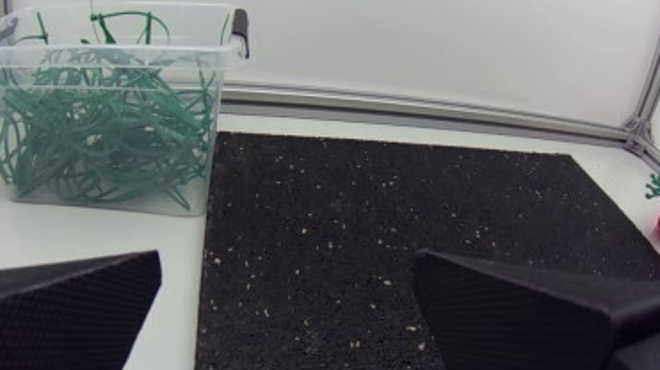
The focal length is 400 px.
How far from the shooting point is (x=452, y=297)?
0.093 metres

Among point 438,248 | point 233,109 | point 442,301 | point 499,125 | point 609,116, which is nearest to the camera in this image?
point 442,301

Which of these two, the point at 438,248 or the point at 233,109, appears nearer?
the point at 438,248

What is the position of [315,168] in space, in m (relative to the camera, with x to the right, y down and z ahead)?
(-0.016, -0.020, 0.470)

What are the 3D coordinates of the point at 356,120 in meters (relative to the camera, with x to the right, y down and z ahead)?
(0.042, -0.101, 0.624)

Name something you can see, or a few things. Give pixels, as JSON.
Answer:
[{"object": "bin", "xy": [2, 41]}]

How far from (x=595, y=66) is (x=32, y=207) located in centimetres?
99.4

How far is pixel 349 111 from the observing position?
620 millimetres

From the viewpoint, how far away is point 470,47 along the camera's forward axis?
2.091 ft

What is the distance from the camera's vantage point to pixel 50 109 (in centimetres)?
27.7

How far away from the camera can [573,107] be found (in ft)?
2.485

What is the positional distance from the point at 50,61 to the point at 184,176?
158 millimetres

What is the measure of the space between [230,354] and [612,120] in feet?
3.196

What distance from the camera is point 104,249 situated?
1.042 feet

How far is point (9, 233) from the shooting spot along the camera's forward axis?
296mm

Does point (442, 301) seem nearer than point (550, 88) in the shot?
Yes

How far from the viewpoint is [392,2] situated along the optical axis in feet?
1.872

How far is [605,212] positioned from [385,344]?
0.439 metres
